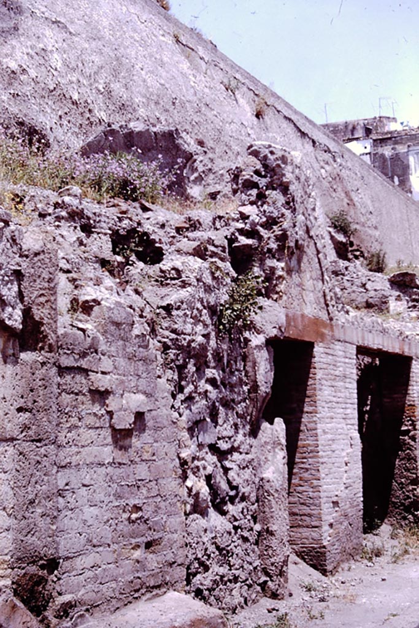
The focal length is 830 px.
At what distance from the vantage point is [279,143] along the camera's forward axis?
1642 cm

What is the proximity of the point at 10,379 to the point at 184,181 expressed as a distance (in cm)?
623

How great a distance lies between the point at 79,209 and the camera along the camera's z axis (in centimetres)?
624

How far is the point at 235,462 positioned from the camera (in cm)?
709

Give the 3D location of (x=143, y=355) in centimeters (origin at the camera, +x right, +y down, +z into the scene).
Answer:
(-47, 30, 591)

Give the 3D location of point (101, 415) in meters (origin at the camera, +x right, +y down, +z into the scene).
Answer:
(-0.70, 0.66, 5.36)

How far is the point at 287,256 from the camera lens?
27.9 feet

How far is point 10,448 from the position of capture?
4.63 m

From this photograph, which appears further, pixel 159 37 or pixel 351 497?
pixel 159 37

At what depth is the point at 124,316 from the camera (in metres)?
5.73

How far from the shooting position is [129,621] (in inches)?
190

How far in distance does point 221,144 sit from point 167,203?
7014 mm

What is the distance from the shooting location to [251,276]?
780 cm

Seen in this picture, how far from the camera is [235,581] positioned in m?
6.84

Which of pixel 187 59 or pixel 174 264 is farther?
pixel 187 59

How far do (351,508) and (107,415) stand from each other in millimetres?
4924

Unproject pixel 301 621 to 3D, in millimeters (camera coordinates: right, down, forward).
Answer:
(776, 2595, 6961)

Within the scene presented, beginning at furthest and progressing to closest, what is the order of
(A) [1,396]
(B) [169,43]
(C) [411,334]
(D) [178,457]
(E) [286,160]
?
1. (B) [169,43]
2. (C) [411,334]
3. (E) [286,160]
4. (D) [178,457]
5. (A) [1,396]

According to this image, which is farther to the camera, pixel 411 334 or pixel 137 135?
pixel 411 334

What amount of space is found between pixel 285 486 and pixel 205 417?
4.87 feet

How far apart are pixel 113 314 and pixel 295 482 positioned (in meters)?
4.16

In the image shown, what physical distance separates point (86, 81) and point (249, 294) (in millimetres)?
5612

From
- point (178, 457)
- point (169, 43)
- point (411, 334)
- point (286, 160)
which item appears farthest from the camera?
point (169, 43)
